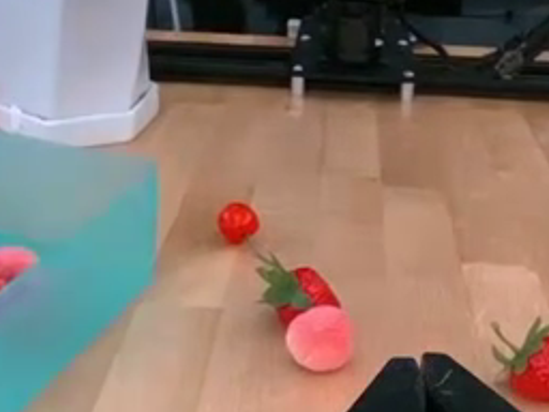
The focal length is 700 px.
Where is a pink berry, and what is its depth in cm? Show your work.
Location: (318, 335)
Opposite edges: (319, 305), (319, 372)
Apparent span = 372 - 305 = 67 px
True span ≈ 3.3 cm
Distance from the camera = focal length * true span / apparent span = 700 * 3.3 / 67 = 34.5 cm
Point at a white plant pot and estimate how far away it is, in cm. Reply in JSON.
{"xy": [61, 9], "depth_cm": 48.5}
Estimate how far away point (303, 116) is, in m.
0.64
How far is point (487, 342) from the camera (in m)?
0.38
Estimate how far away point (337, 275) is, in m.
0.42
